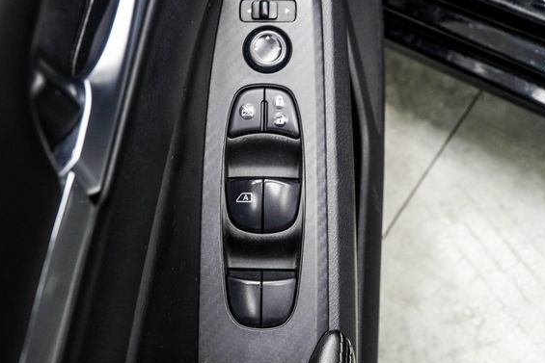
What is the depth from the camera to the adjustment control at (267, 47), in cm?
41.2
